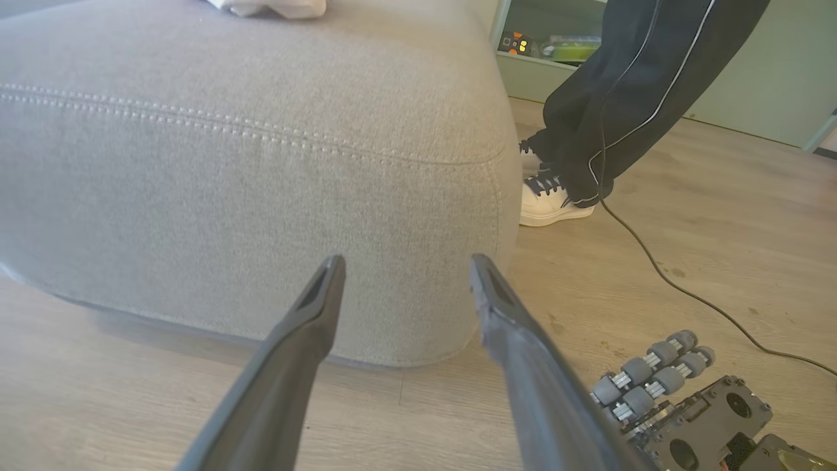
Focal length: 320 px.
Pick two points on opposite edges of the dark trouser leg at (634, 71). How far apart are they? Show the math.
Real size ≈ 19.3 cm
Edges: (602, 45), (684, 112)
Size in pixels = √((684 − 602)² + (112 − 45)²) = 106 px
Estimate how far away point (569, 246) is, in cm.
72.9
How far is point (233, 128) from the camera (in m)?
0.211
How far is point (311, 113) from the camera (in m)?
0.218
